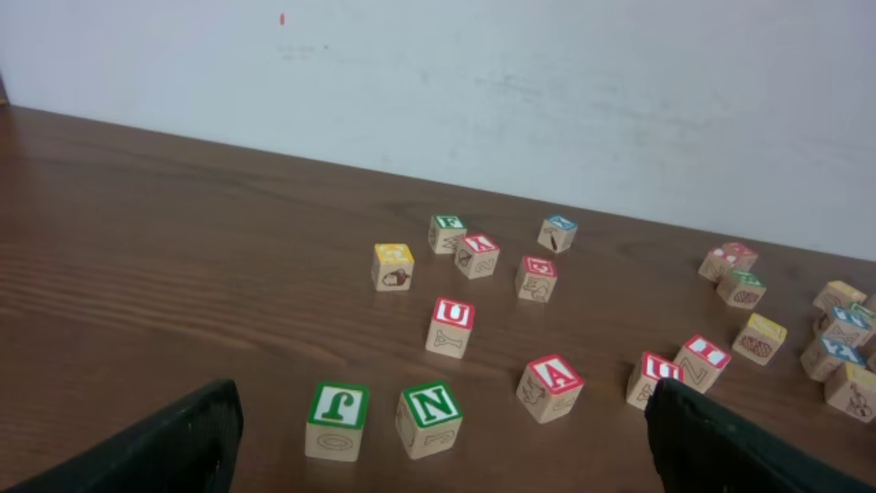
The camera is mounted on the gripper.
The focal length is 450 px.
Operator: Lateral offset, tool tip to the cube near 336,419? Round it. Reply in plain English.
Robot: The off-center distance of the cube near 336,419 from the gripper centerline is 6 centimeters left.
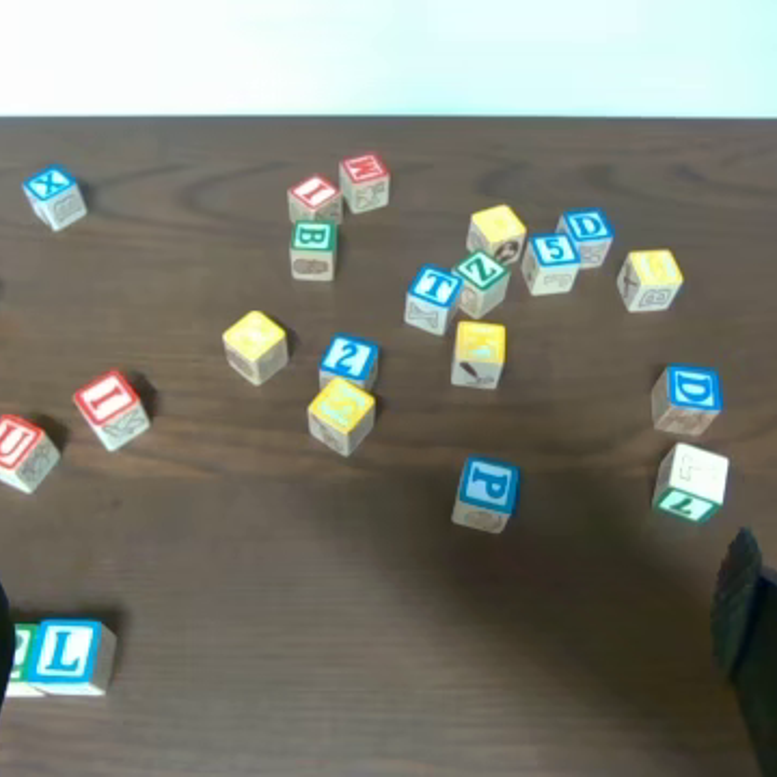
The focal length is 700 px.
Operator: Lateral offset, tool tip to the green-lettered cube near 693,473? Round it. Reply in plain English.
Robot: The off-center distance of the green-lettered cube near 693,473 from the gripper centerline is 19 centimeters right.
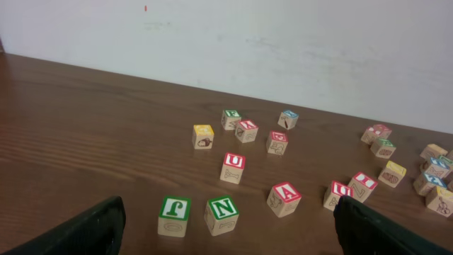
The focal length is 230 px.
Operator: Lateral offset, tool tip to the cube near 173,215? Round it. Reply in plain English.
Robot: The off-center distance of the cube near 173,215 from the gripper centerline is 6 centimeters left.
